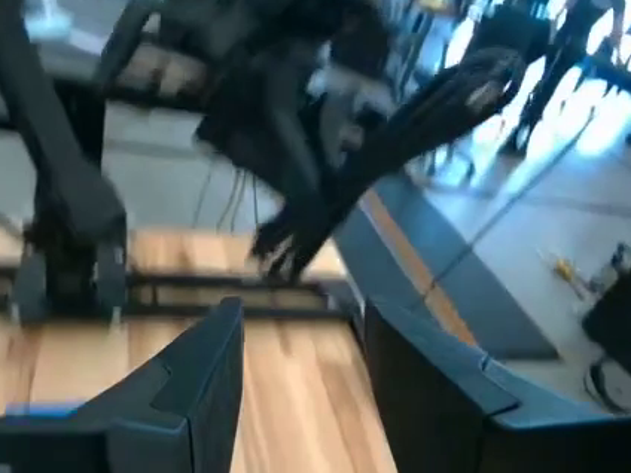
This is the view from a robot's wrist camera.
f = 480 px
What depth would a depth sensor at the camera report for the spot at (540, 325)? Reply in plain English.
Estimated at 7.9 ft.
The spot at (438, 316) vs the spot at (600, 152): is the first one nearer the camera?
Yes
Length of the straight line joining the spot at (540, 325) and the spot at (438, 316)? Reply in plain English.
~1.8 ft
